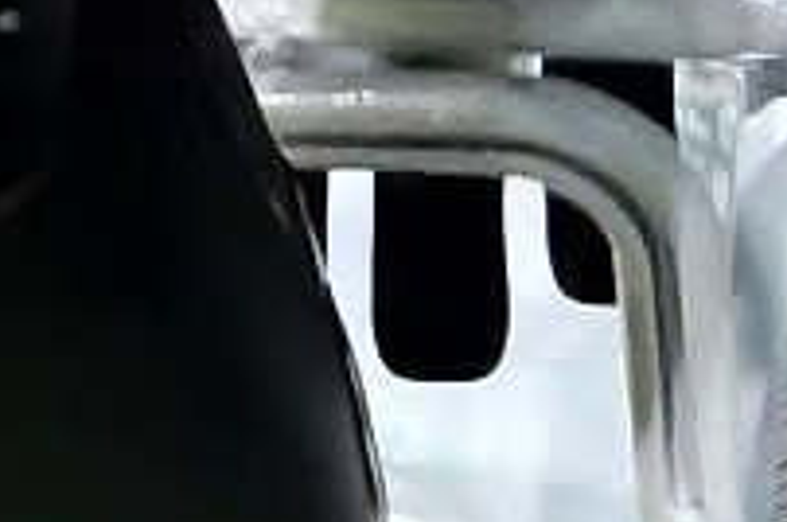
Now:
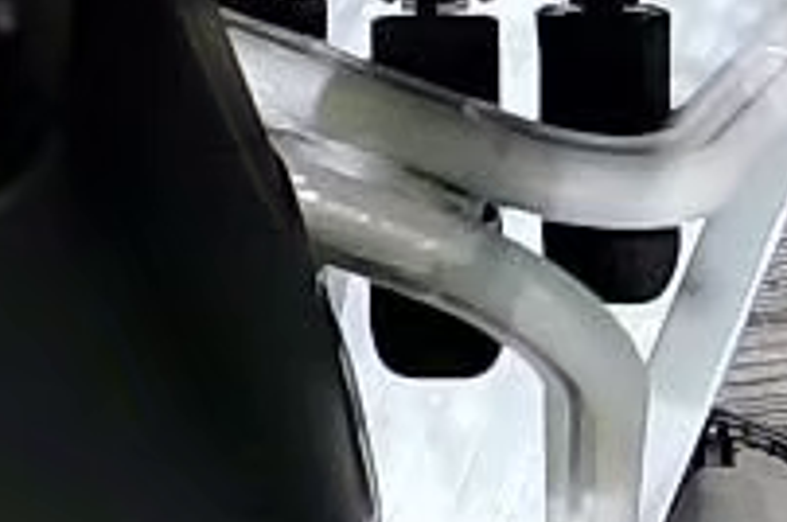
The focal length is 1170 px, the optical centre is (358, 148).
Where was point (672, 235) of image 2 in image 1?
moved
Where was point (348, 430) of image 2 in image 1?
on the gripper
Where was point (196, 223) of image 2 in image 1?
on the gripper
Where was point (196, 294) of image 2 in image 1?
on the gripper
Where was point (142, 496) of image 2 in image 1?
on the gripper
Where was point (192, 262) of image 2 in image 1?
on the gripper
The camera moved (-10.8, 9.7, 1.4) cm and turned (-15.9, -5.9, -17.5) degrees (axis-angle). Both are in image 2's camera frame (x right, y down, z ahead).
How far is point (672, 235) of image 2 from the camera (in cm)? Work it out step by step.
Same point in image 1: it moved, so can't triangulate
Depth by eye: about 11.2 cm
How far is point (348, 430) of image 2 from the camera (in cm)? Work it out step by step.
Same point in image 1: it moves with the camera, so can't triangulate
Depth by eye: about 8.8 cm
